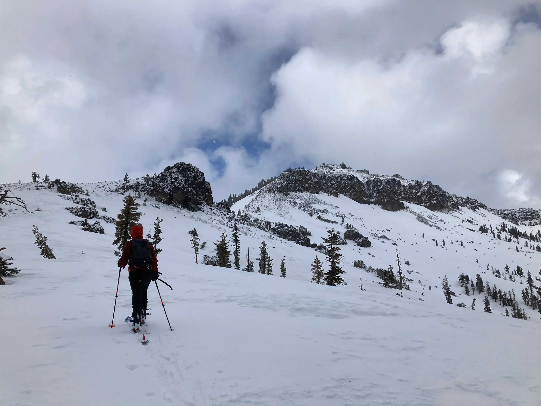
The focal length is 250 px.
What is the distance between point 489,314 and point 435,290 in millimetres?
80208

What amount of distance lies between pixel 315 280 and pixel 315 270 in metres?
2.18

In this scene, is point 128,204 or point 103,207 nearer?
point 128,204

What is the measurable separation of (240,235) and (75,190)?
39.9 metres

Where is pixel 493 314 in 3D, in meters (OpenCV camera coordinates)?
(9.76, 4.90, 11.01)

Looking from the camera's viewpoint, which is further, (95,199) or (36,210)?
(95,199)

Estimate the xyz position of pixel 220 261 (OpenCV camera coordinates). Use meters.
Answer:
(-8.45, 9.97, 42.88)

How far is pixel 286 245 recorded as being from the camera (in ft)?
232

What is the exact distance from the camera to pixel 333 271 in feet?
99.5

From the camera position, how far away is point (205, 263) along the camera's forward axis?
41.7 meters

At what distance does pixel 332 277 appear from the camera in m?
30.2

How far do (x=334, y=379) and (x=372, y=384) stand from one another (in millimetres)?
585

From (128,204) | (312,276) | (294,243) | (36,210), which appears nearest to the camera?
(128,204)

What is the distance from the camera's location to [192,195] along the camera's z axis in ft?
261

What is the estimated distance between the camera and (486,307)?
78.4 metres

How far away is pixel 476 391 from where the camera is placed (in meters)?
4.01

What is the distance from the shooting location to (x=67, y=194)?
5541 centimetres

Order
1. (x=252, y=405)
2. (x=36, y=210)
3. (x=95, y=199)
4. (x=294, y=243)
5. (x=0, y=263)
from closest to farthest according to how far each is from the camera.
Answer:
(x=252, y=405)
(x=0, y=263)
(x=36, y=210)
(x=95, y=199)
(x=294, y=243)

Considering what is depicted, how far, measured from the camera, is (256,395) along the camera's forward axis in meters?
3.56

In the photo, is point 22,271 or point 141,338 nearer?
point 141,338

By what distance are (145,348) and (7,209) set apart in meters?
48.5

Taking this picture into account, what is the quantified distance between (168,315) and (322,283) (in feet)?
112

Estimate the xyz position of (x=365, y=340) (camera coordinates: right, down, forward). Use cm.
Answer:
(237, 342, 623)
